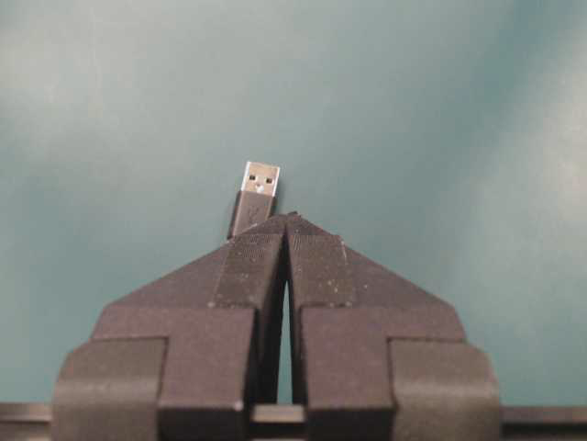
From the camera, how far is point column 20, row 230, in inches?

7.5 in

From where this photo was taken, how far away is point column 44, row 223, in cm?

19.0 cm

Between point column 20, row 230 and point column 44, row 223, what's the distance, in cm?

0.8 cm

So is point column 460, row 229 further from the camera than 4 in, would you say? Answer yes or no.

yes

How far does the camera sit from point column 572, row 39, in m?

0.224 m

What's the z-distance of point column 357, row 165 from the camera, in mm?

208 mm

